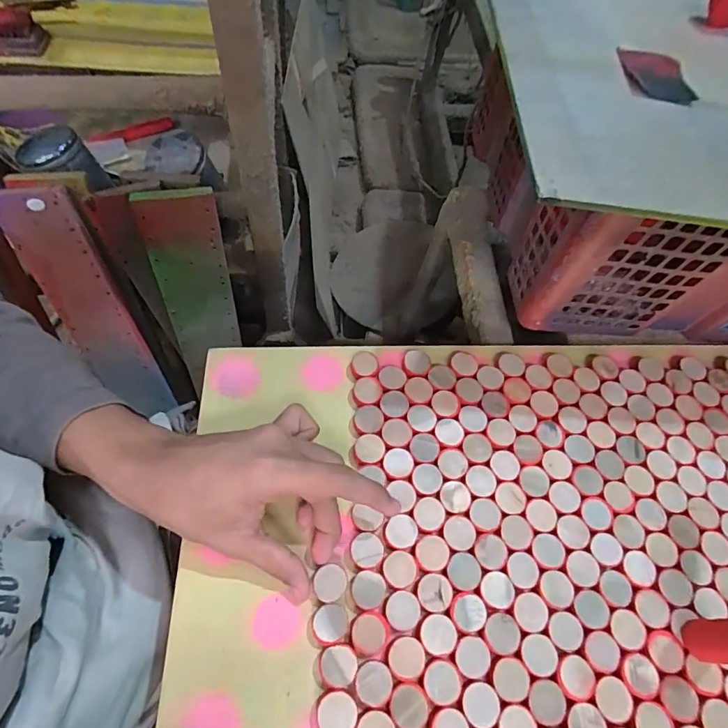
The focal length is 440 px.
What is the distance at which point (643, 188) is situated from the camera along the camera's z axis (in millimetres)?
217

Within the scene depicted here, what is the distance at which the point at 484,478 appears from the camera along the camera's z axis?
313mm

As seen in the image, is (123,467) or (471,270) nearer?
(123,467)

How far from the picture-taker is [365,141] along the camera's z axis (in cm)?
134.2

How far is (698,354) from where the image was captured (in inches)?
15.16

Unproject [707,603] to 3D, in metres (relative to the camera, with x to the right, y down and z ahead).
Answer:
(0.219, 0.153, 0.282)

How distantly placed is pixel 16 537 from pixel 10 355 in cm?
11.8

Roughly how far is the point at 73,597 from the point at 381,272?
957mm

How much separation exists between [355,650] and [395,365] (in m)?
0.195

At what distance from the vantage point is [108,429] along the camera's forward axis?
0.270 m

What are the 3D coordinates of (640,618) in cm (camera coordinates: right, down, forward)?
(17.3, 15.9, 27.6)

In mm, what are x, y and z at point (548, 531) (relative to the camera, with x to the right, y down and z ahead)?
(125, 114, 299)

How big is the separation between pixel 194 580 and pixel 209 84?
450 mm

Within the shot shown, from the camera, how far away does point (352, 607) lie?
0.278 meters

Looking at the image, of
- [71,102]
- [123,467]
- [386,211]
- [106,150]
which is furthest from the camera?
[386,211]

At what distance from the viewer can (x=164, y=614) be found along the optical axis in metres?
0.336

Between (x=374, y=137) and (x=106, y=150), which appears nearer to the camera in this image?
(x=106, y=150)

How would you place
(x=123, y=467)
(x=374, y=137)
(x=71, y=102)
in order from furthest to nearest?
(x=374, y=137) > (x=71, y=102) > (x=123, y=467)

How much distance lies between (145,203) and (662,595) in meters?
0.590

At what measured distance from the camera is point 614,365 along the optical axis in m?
0.369

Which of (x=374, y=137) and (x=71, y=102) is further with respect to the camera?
(x=374, y=137)

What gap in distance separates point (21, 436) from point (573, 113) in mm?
375

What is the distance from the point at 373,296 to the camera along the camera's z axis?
1076 mm
